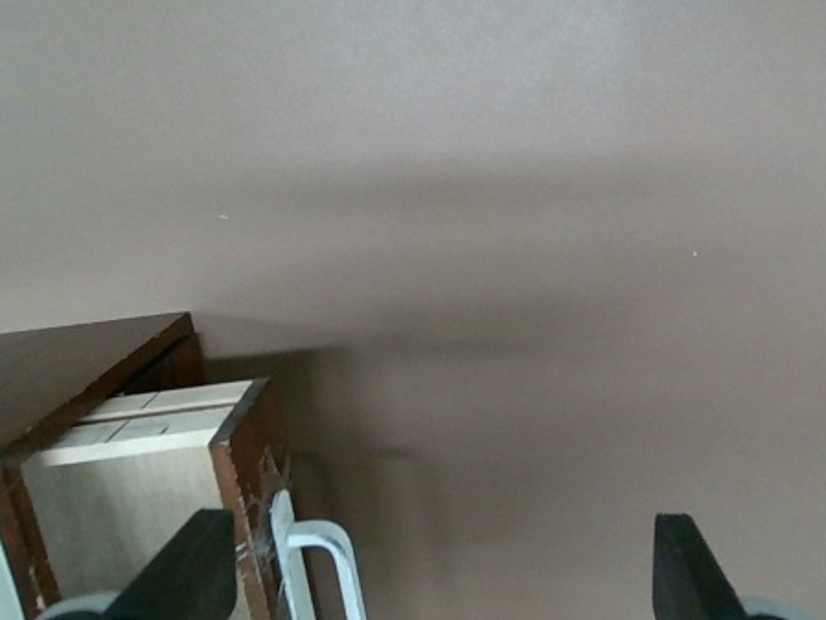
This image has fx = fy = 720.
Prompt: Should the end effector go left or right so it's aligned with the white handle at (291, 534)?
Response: From what I can see, left.

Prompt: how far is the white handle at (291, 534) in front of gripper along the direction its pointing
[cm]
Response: The white handle at (291, 534) is 19.8cm ahead.

